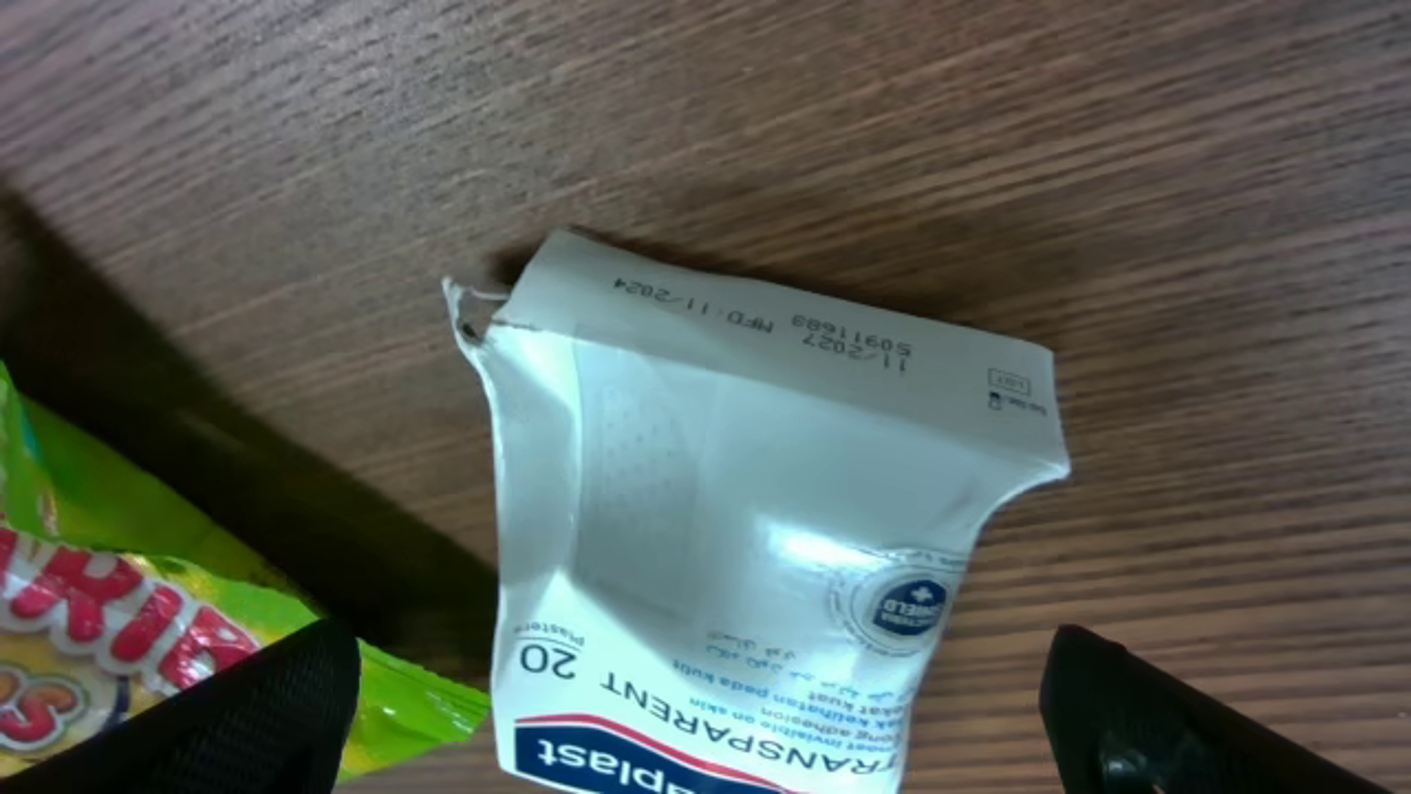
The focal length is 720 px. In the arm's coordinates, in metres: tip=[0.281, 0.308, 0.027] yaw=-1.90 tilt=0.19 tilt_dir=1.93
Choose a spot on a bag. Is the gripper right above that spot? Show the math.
Bag: pixel (772, 440)
Spot straight below the gripper: (712, 578)
Error right in the image ≈ 0.007 m
Error up in the image ≈ 0.026 m
Image right, in the arm's axes = (cos(yaw), sin(yaw)) = (cos(-1.90), sin(-1.90)) = (-0.323, -0.946)
Image up, in the arm's axes = (-sin(yaw), cos(yaw)) = (0.946, -0.323)
Move = error right × image right + error up × image up = 0.007 × (-0.323, -0.946) + 0.026 × (0.946, -0.323) = (0.022, -0.015) m
Goal = tip + move = (0.281, 0.308) + (0.022, -0.015) = (0.303, 0.293) m
Distance to move = √(0.022² + (-0.015)²) = 0.027 m
Lined up (within 0.02 m)? 0.027 ≥ 0.02, so no
